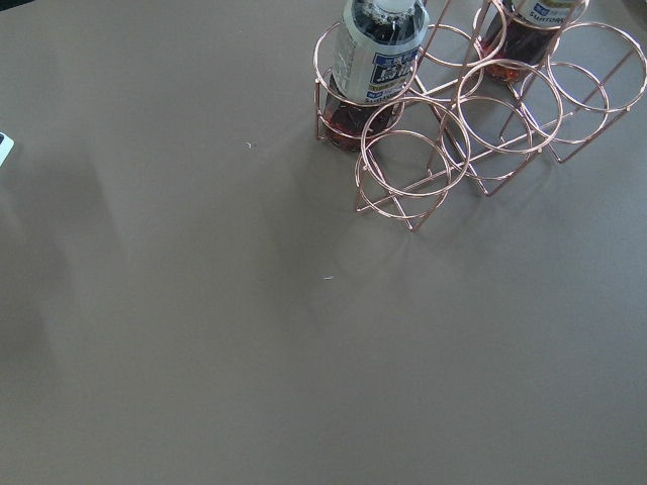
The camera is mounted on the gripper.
- Which is more close to camera, pixel (49, 405) or pixel (601, 22)? Answer in a sentence.
- Of pixel (49, 405) and pixel (601, 22), the one in front from the camera's view is pixel (49, 405).
- From the viewpoint of this shot, is pixel (595, 185) under 8 inches away?
- No.
- Estimate depth: pixel (200, 107). Answer in a sentence.
- Pixel (200, 107) lies at roughly 19.7 inches from the camera.
- Is it more than 12 inches from the camera to pixel (490, 103)?
- Yes.
- depth of pixel (42, 92)
Answer in a sentence.
- From the lens, pixel (42, 92) is about 19.7 inches away.
